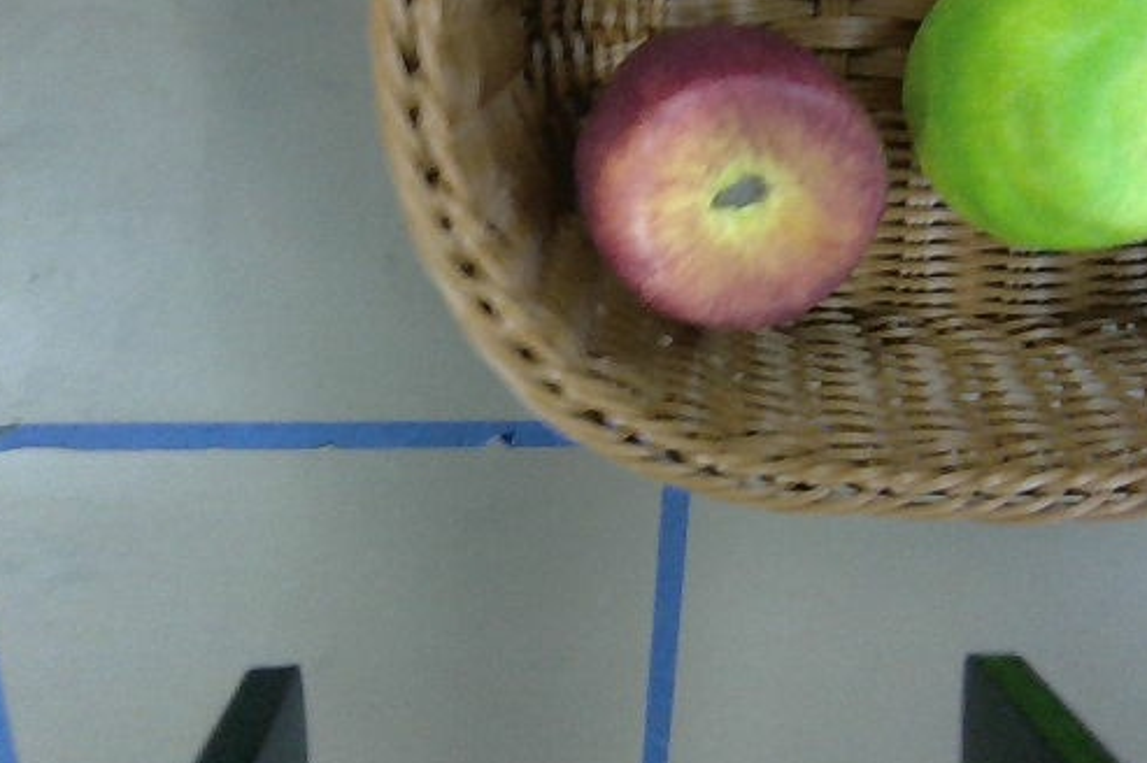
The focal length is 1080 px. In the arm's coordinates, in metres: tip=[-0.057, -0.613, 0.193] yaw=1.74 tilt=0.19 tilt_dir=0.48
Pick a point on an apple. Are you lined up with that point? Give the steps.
Apple: pixel (731, 168)
Where the gripper would land: (569, 405)
Error right in the image ≈ 0.038 m
Error up in the image ≈ 0.057 m
Image right, in the arm's axes = (cos(yaw), sin(yaw)) = (cos(1.74), sin(1.74)) = (-0.168, 0.986)
Image up, in the arm's axes = (-sin(yaw), cos(yaw)) = (-0.986, -0.168)
Move = error right × image right + error up × image up = 0.038 × (-0.168, 0.986) + 0.057 × (-0.986, -0.168) = (-0.063, 0.028) m
New position = tip + move = (-0.057, -0.613) + (-0.063, 0.028) = (-0.120, -0.585) m
Distance to move = √((-0.063)² + 0.028²) = 0.069 m
Lined up (within 0.02 m)? 0.069 ≥ 0.02, so no
